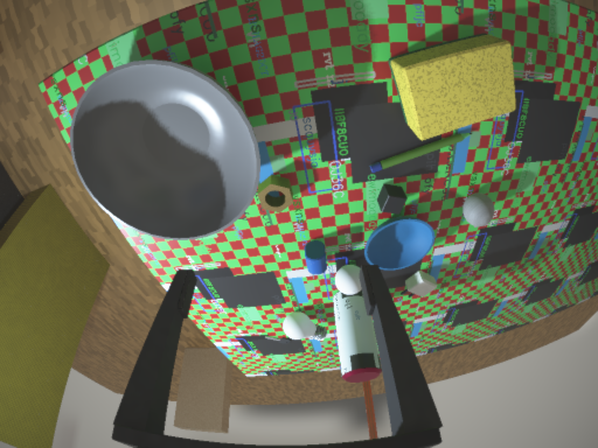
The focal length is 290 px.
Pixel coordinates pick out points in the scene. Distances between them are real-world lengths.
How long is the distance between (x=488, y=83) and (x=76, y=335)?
1.835 meters

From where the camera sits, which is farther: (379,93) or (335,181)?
(335,181)

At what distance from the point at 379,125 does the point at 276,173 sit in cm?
11.0

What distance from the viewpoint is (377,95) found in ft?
0.772

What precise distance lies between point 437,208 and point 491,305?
354 mm

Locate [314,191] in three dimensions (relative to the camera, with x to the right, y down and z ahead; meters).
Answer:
(0.016, -0.034, 0.306)

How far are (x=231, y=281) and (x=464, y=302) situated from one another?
0.425m

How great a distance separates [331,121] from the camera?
9.97 inches

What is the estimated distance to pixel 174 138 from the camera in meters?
0.252

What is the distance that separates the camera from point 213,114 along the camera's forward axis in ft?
0.780

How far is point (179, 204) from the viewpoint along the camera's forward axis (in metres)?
0.283

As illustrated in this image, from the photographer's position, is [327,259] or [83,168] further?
[327,259]

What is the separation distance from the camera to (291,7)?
0.602ft

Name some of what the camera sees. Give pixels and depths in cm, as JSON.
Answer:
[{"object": "pen", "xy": [418, 152], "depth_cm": 26.6}, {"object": "plug", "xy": [315, 257], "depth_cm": 33.4}, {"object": "sponge", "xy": [454, 83], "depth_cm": 18.9}, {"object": "bowl", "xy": [165, 149], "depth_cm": 25.9}, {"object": "block", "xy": [391, 198], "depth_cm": 28.7}, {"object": "nut", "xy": [271, 200], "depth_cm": 30.3}]

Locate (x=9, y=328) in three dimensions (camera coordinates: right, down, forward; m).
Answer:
(-1.261, 0.456, 0.782)

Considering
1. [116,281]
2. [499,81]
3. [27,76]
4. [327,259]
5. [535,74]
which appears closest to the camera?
[499,81]

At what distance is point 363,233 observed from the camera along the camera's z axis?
35.1 cm

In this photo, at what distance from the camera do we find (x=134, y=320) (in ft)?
6.933
